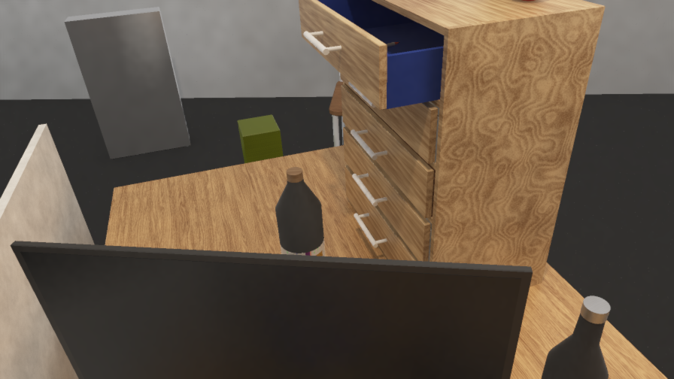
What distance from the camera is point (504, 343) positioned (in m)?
0.51

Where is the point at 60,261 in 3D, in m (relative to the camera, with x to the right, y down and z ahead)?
(-0.299, 0.078, 0.533)

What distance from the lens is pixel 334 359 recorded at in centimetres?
55.9

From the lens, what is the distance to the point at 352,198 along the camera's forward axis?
4.290ft

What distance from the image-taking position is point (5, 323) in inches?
35.36

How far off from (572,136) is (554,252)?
1353 mm

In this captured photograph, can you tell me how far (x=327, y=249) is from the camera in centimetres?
119.0

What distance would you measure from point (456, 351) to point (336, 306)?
13.8 cm

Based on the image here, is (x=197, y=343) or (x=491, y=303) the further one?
(x=197, y=343)

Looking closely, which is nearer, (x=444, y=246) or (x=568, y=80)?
(x=568, y=80)

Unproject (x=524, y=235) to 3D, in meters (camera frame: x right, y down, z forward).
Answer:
(0.366, 0.090, 0.961)

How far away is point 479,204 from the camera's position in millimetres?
878

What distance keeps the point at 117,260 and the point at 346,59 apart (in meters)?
0.50

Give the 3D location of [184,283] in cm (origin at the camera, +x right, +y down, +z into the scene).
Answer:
(-16.2, 10.0, 52.5)

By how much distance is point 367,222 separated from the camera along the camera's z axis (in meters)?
1.22

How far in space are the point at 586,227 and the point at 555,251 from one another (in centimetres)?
25.0

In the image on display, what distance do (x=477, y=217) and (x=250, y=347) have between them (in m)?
0.50

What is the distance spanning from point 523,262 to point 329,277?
0.64m

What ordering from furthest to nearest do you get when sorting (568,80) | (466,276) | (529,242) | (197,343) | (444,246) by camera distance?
(529,242)
(444,246)
(568,80)
(197,343)
(466,276)

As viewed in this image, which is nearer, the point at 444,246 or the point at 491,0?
the point at 491,0

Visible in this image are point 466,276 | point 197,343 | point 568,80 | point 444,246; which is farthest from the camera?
point 444,246

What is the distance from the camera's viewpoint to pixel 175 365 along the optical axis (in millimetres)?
606

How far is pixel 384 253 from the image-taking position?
1.15 meters
